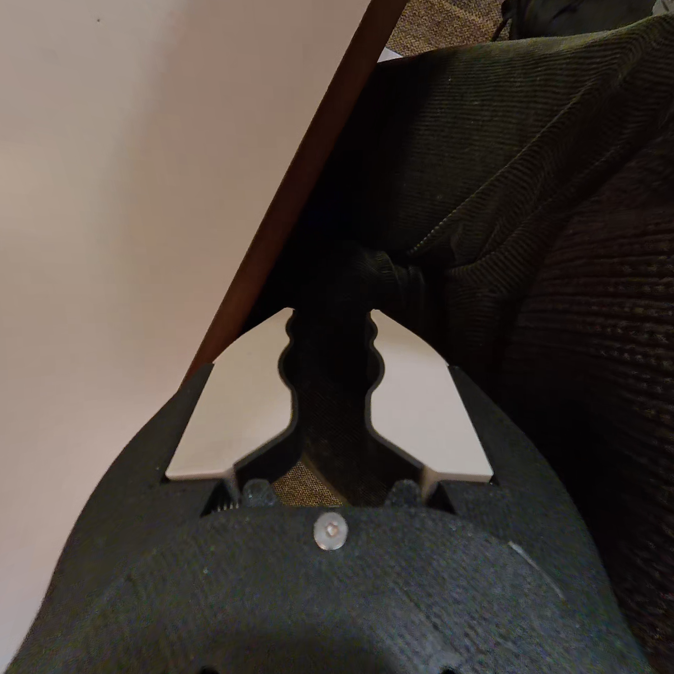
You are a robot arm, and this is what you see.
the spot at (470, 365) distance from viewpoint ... 155 millimeters
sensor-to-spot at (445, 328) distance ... 171 millimeters
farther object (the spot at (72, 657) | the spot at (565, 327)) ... the spot at (565, 327)
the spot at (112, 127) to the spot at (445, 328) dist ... 177 millimeters
